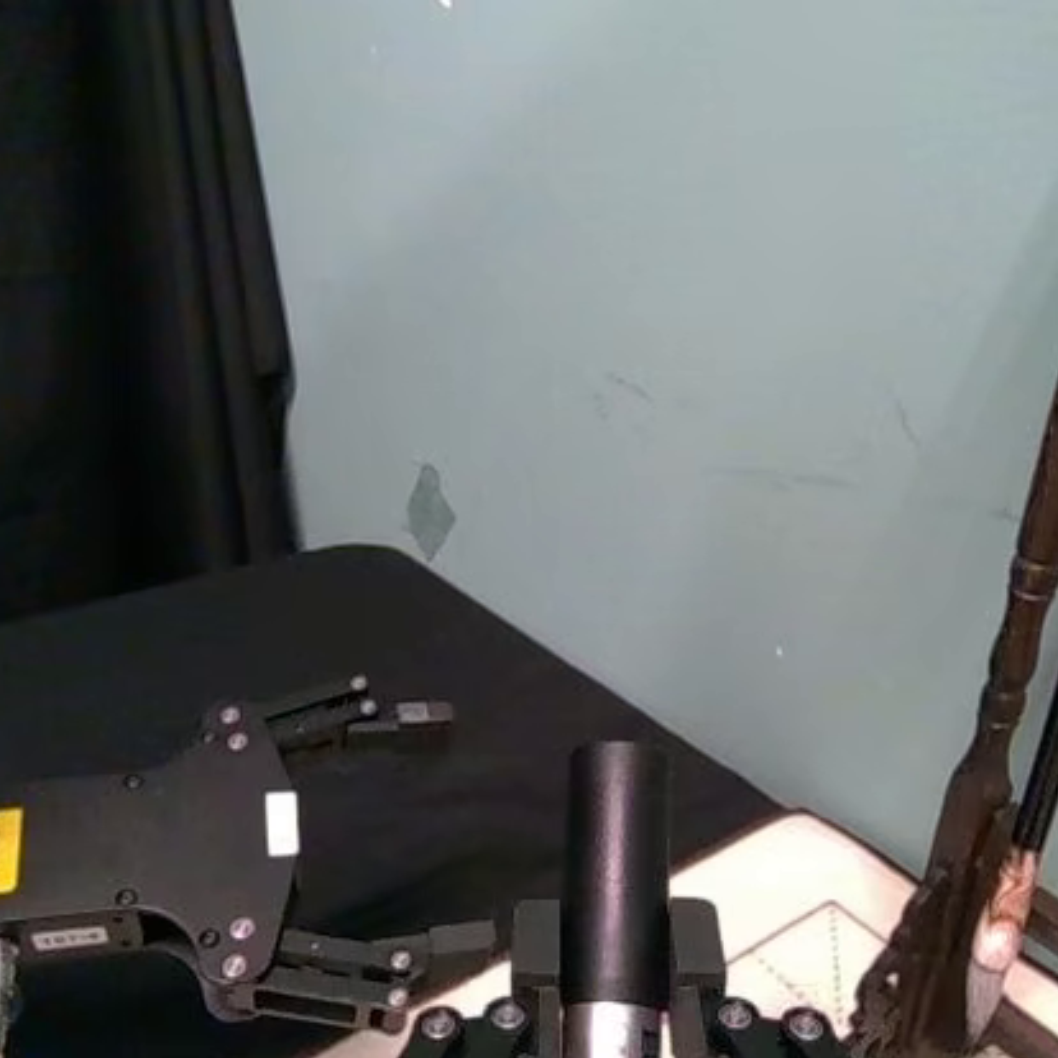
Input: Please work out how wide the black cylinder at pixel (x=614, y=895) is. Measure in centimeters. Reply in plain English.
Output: Edge to edge, the black cylinder at pixel (x=614, y=895) spans 1.7 cm.
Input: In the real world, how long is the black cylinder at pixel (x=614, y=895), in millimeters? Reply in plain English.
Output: The length of the black cylinder at pixel (x=614, y=895) is about 41 mm.
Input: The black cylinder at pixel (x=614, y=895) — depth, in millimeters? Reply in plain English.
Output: Along the camera's viewing axis, the black cylinder at pixel (x=614, y=895) is 159 mm out.
